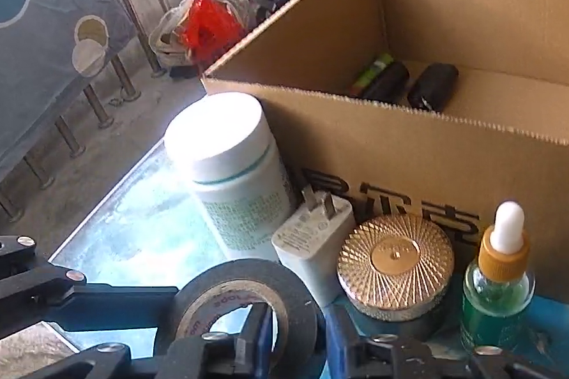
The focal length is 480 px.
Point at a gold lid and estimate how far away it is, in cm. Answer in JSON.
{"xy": [396, 264], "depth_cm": 23.3}
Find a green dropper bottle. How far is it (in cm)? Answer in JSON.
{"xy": [496, 284], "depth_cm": 19.2}
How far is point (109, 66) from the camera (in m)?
1.50
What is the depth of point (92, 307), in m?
0.16
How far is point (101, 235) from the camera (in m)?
0.37
